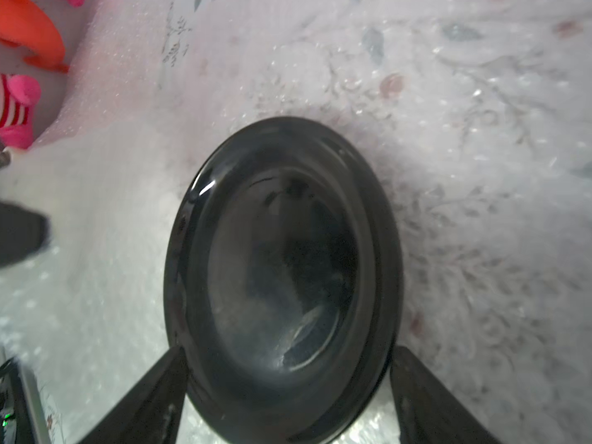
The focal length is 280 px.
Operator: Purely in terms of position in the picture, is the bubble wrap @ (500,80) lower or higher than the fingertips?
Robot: higher
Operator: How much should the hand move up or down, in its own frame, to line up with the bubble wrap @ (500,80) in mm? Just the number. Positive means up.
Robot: +80
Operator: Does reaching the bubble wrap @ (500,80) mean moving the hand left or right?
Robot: right
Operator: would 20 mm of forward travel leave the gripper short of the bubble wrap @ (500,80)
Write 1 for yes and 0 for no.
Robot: 1
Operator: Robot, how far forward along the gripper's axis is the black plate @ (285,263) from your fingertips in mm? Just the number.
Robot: 55
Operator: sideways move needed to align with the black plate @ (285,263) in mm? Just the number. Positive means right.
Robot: -3
